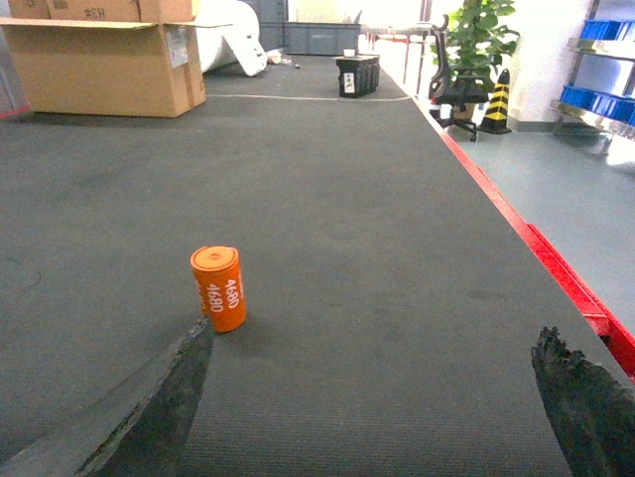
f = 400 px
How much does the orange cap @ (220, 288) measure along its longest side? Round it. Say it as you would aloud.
Nine centimetres.

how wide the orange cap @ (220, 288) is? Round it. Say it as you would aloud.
Four centimetres.

